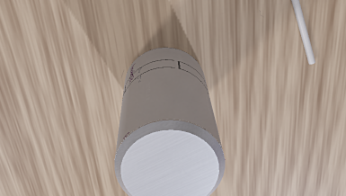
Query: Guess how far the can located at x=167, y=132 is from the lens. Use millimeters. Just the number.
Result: 240
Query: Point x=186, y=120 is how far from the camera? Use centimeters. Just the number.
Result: 24.4
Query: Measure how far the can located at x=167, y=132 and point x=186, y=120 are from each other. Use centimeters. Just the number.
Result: 1.3
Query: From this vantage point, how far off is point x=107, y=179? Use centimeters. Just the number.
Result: 40.4
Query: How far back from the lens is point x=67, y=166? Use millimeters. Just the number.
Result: 395
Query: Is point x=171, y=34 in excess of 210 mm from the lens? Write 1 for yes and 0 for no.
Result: 1
